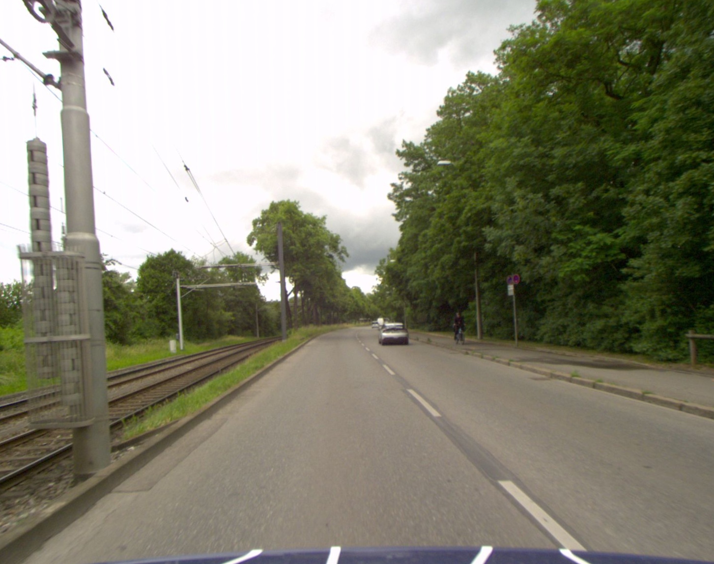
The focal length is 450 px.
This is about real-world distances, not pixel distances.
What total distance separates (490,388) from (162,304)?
43.6 metres

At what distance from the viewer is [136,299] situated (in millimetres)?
48106

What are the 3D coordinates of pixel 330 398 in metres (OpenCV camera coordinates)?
(-0.63, 2.78, 10.37)

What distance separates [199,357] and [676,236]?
103ft

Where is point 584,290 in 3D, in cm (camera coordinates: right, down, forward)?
(745, 33, 1519)

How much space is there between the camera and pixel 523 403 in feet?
30.1

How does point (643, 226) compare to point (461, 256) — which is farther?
point (461, 256)

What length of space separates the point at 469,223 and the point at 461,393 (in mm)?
12000

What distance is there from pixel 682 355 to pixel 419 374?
278 inches

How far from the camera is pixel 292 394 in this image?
33.7 feet

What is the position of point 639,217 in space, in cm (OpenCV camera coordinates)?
(715, -159, 1196)

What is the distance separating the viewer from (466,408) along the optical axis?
8.85 metres

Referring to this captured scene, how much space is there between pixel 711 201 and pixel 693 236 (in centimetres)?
78

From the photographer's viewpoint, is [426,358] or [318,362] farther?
[426,358]

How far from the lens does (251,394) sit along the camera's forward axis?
10457mm

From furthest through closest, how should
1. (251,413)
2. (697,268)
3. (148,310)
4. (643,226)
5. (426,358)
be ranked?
(148,310), (426,358), (697,268), (643,226), (251,413)

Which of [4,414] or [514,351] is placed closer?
[4,414]

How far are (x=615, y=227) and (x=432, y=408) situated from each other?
9.33m

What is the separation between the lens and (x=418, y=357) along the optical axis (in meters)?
21.8

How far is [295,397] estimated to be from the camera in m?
9.97

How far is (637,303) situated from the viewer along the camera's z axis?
41.0 feet

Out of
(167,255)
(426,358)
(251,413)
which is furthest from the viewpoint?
(167,255)

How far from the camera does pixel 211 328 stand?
58.7 meters
